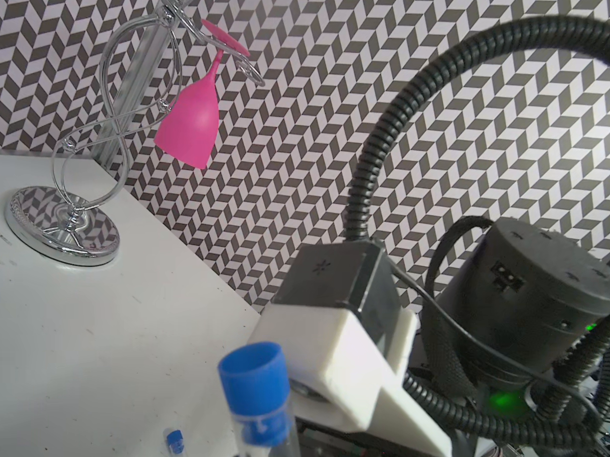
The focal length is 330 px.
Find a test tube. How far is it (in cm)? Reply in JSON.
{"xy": [256, 439], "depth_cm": 7.0}
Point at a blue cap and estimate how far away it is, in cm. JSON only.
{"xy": [259, 381], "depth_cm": 6.6}
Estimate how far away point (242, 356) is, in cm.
7.0
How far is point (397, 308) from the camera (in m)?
0.11
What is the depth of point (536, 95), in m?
0.53
